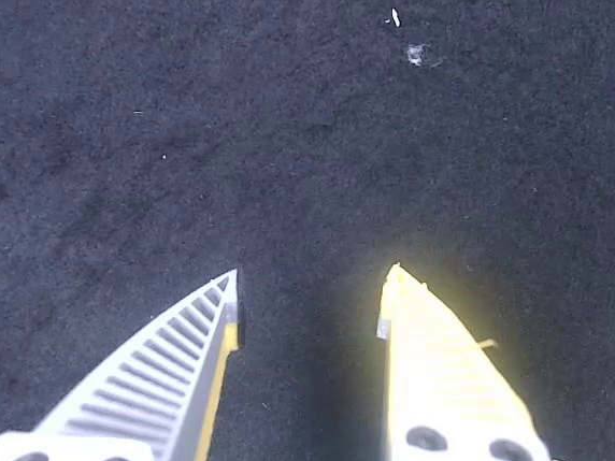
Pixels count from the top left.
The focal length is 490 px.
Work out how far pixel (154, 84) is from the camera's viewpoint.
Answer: The estimated depth of pixel (154, 84) from the camera is 16.8 centimeters.
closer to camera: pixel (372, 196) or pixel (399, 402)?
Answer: Of pixel (372, 196) and pixel (399, 402), nearest the camera position is pixel (399, 402).
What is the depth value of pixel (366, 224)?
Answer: In this image, the depth of pixel (366, 224) is roughly 17.7 centimeters.
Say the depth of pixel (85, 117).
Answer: In this image, the depth of pixel (85, 117) is roughly 16.5 centimeters.
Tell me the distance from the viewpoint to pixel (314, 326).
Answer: From the lens, pixel (314, 326) is about 17.2 centimeters away.
